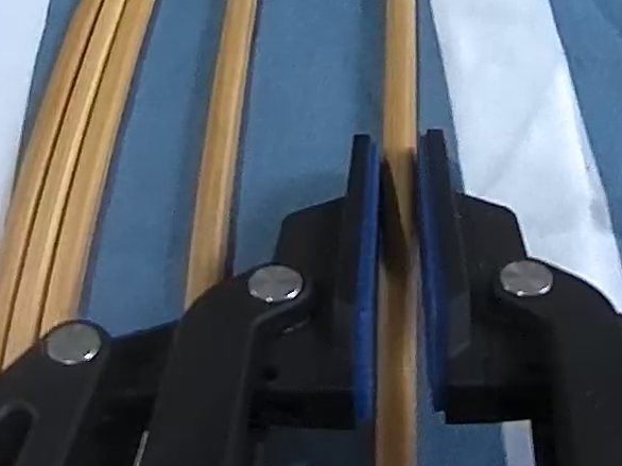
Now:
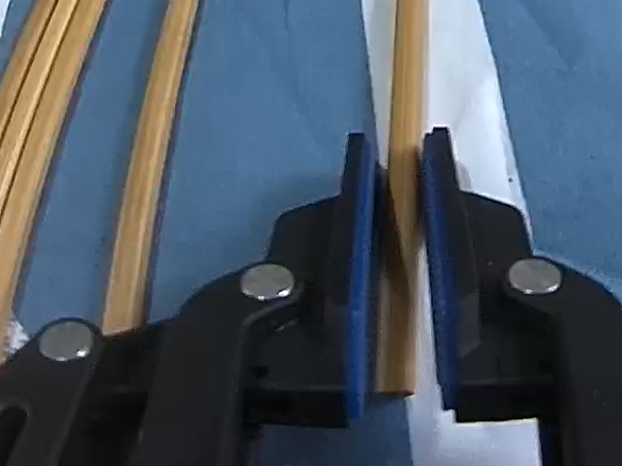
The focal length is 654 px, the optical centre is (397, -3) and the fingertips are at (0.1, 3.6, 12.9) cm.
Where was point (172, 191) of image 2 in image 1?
[248, 179]
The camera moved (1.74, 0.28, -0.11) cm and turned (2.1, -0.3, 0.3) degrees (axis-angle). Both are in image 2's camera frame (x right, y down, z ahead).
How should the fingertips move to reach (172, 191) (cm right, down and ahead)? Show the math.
Match in image 1: (248, 179)
Lens distortion: too large to triangulate
Depth ≈ 12.9 cm
Right of the camera ≈ -4.8 cm
Down from the camera ≈ 4.1 cm
Offset = (right, down, depth) - fingertips = (-4.8, 4.1, 12.9) - (0.1, 3.6, 12.9) = (-4.9, 0.5, 0.0) cm
Between the fingers? maybe
